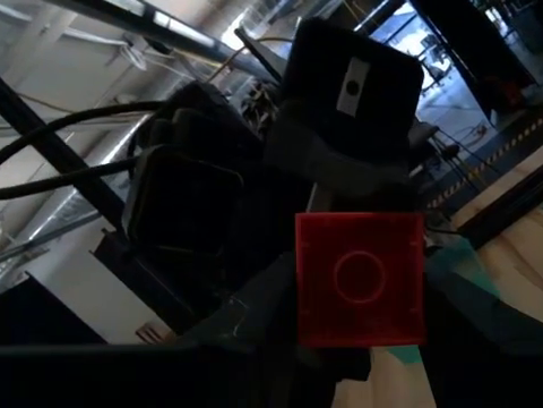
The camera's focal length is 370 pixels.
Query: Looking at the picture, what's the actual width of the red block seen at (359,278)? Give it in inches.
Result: Roughly 1.2in.
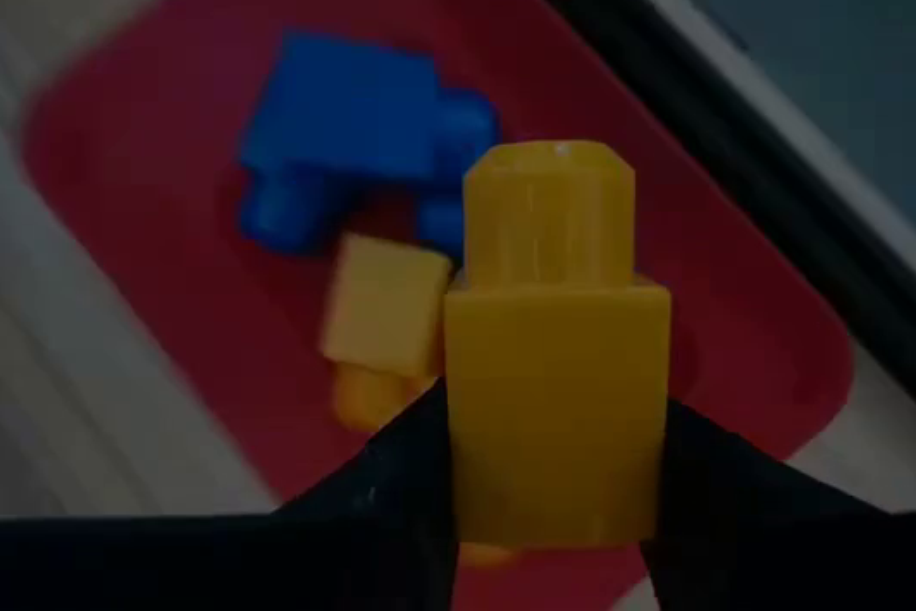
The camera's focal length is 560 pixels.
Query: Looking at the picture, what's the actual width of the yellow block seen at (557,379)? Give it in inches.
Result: Roughly 1.3in.
